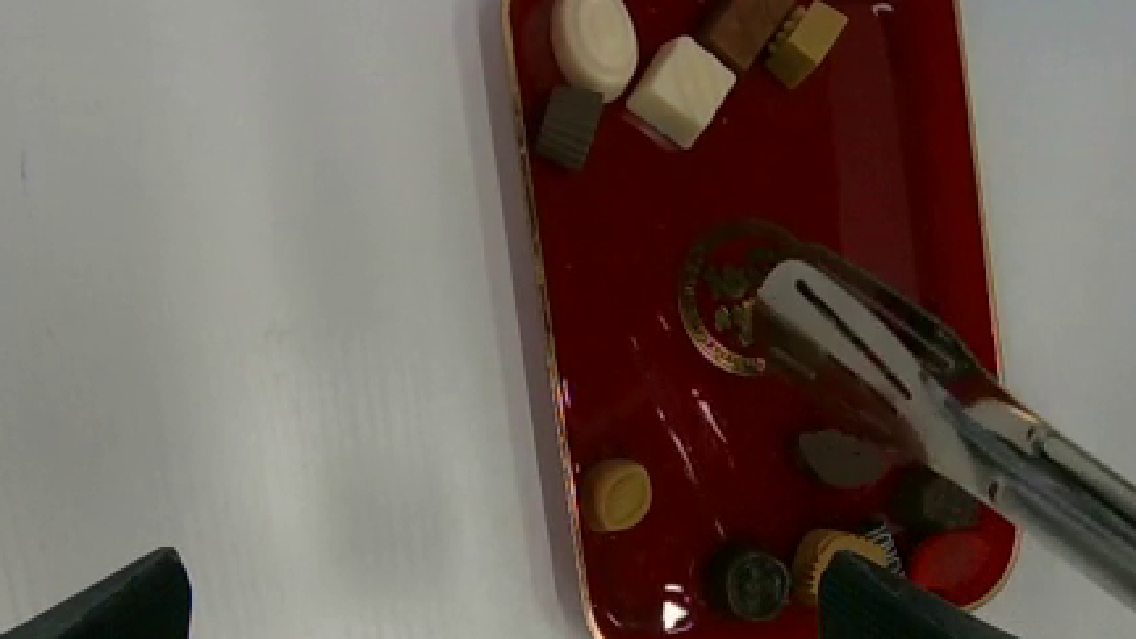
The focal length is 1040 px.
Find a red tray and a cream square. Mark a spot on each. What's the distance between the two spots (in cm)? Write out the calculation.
Red tray: pixel (853, 161), depth ≈ 36.8 cm
Cream square: pixel (685, 85), depth ≈ 33.3 cm
Gap across the image ≈ 6.7 cm
Depth gap = 36.8 − 33.3 = 3.5 cm
Total distance = √(gap across the image² + depth gap²) = √(6.7² + 3.5²) = 7.6 cm
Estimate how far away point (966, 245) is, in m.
0.367
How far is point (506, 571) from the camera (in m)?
0.336
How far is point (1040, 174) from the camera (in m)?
0.392
